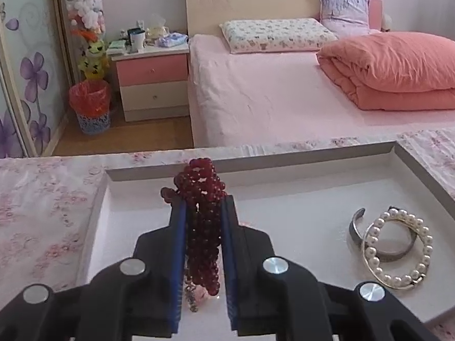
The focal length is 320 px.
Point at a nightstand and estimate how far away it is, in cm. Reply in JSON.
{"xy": [151, 77], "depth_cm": 190.4}
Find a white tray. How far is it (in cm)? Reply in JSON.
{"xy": [302, 198], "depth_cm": 29.6}
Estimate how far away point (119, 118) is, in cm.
208.2
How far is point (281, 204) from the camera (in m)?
0.292
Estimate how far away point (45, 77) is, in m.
1.742
